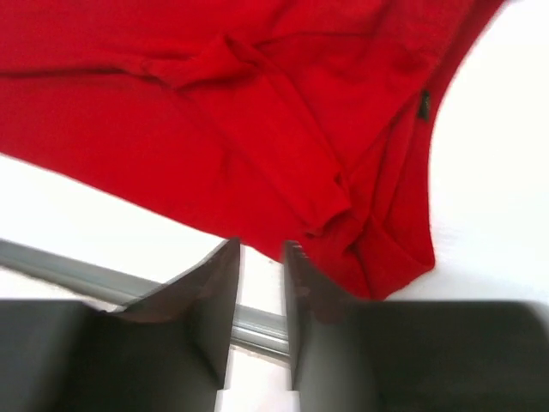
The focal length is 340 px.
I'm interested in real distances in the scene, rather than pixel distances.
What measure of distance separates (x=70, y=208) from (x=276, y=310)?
212mm

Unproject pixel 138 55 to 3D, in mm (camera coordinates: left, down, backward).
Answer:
(103, -118, -251)

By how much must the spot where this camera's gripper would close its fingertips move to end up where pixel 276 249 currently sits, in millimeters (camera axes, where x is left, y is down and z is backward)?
(-8, 11, -93)

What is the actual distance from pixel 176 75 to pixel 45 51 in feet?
0.455

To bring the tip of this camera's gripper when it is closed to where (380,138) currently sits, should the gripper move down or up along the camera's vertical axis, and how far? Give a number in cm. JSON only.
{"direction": "up", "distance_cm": 6.1}

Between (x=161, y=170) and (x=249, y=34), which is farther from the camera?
(x=161, y=170)

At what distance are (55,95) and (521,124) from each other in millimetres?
350

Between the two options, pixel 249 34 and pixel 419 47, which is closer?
pixel 419 47

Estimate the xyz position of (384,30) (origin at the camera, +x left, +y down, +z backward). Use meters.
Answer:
(-0.064, -0.105, -0.194)

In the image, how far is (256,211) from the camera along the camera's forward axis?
243mm

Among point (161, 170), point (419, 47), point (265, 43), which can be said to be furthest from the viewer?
point (161, 170)

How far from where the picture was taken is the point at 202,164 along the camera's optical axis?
0.252 meters

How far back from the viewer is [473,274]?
20.7 centimetres

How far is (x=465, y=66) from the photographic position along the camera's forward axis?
0.629 feet

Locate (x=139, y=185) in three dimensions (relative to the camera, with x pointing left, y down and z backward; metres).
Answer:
(0.111, -0.021, -0.275)

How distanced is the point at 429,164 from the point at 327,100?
7.5 centimetres

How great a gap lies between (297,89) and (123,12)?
0.153 metres

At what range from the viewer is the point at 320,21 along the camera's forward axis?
20.2 centimetres

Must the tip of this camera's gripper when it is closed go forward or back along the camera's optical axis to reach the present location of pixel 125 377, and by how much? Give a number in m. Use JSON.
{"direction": "back", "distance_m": 0.103}

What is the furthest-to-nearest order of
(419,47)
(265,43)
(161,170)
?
(161,170)
(265,43)
(419,47)

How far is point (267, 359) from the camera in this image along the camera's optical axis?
26.2cm

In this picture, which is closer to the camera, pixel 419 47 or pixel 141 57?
pixel 419 47

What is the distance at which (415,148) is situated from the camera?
0.668ft

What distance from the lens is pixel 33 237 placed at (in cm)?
33.0

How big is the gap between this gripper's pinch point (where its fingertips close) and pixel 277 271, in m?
0.103

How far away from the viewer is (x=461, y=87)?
0.636 ft

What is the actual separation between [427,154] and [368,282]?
8.9 centimetres
